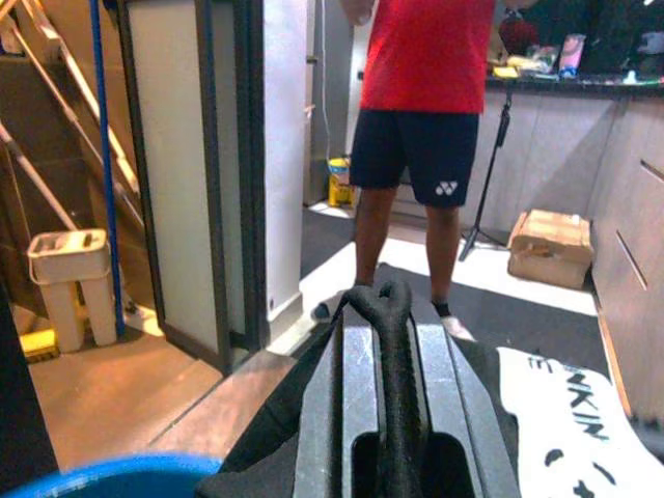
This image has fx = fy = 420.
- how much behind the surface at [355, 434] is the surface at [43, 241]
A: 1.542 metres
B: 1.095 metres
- B
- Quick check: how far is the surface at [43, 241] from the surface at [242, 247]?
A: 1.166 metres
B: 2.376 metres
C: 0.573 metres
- C
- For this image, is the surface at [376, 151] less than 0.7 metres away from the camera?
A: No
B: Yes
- A
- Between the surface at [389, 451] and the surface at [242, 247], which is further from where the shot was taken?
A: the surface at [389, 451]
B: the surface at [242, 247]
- B
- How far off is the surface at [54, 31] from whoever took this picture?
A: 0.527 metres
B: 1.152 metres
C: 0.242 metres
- B
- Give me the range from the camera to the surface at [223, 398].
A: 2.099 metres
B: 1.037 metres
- B
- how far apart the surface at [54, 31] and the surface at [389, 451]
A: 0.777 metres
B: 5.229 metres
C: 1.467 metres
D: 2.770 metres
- C
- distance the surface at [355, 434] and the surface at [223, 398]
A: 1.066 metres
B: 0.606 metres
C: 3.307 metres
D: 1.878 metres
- A
